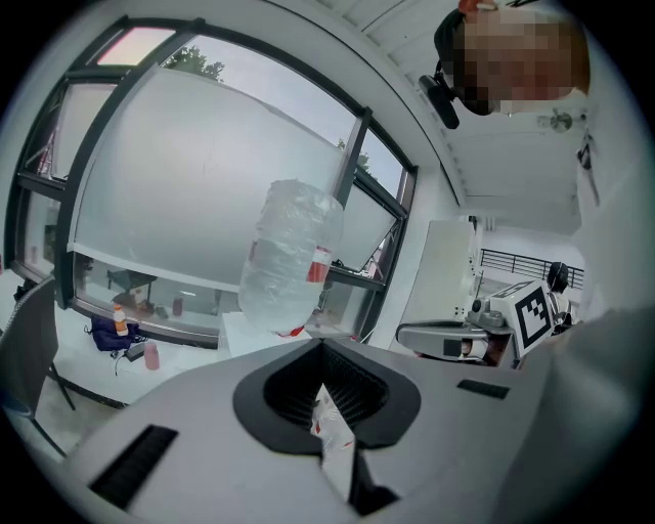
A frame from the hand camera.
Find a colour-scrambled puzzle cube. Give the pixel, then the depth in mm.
Not in the image

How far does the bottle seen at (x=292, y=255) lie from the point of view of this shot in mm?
389

